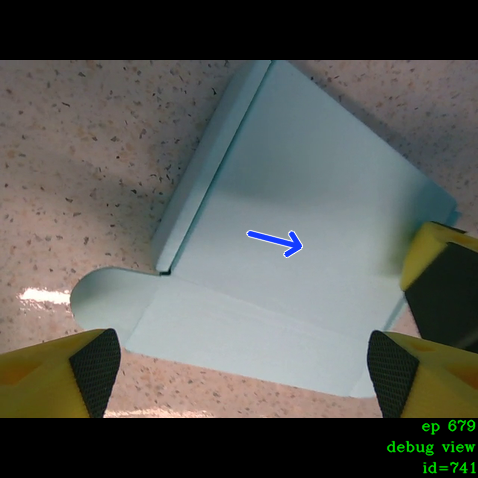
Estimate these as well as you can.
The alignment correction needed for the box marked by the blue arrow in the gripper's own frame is 3 cm to the right and 0 cm up.
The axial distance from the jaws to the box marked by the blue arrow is 6 cm.
